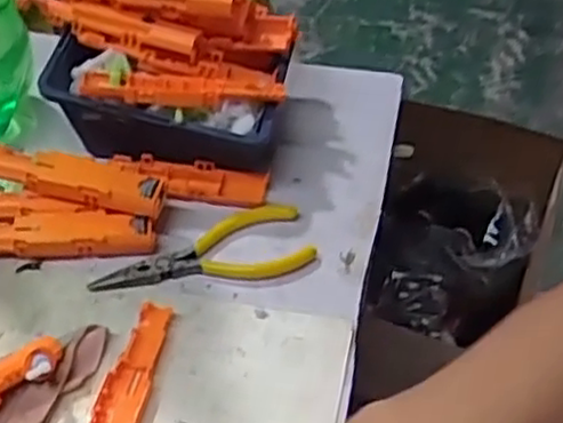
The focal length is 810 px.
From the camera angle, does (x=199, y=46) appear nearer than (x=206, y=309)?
No

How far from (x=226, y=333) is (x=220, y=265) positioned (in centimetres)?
4.3

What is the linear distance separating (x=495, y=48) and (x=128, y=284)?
1.26 metres

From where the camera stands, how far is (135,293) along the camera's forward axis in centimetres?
44.6

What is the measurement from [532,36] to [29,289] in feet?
4.39

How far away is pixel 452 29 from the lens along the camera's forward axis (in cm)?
161.1

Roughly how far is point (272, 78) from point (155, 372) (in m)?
0.20

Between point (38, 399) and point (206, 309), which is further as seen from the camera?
point (206, 309)

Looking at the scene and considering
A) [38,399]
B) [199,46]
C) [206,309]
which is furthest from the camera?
[199,46]

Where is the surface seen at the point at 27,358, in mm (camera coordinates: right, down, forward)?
(-126, 73, 385)

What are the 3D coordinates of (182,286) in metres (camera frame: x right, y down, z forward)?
(-0.056, 0.042, 0.451)

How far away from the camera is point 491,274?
1077mm

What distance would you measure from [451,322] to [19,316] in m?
0.76

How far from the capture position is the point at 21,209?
0.46 m

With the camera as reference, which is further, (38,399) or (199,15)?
(199,15)

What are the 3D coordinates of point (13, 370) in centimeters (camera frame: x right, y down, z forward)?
(-13.3, 7.8, 38.1)

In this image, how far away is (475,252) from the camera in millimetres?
1065

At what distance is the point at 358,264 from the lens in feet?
1.53

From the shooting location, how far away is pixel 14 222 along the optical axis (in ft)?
1.49

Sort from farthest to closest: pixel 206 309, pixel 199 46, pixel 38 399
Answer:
pixel 199 46, pixel 206 309, pixel 38 399

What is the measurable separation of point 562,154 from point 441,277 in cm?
20.4

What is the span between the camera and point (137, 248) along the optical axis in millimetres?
461

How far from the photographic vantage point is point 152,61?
0.48 m
